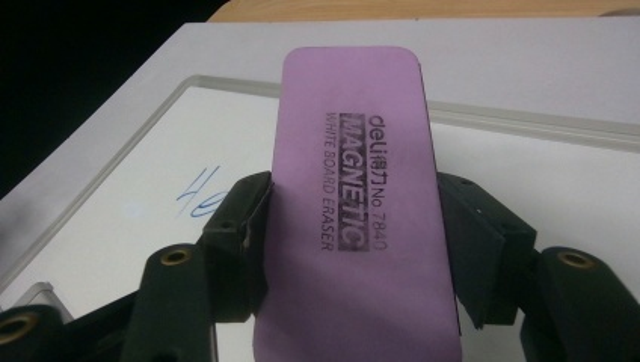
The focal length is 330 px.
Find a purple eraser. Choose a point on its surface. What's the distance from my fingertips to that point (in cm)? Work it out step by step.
Where the fingertips would meet: at (345, 206), depth ≈ 11.2 cm
Purple eraser: at (358, 305), depth ≈ 7.8 cm
Ahead = object depth - fingertip depth = 7.8 - 11.2 = -3.4 cm
Right of the fingertips ≈ 0.0 cm
Down from the fingertips ≈ 2.1 cm
Total distance = √(ahead² + right² + down²) = √((-3.4)² + 0.0² + 2.1²) = 4.0 cm
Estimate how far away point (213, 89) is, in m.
0.351
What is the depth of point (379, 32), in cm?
31.1
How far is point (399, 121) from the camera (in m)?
0.094
